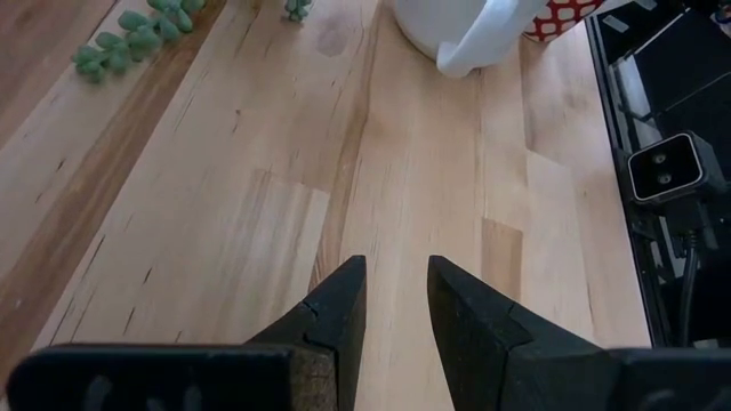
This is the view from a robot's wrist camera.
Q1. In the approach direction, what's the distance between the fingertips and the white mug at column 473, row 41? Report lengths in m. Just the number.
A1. 0.131

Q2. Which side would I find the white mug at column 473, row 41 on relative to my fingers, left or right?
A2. right

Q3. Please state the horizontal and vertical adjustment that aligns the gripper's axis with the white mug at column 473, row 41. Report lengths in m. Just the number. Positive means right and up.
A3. 0.049, 0.073

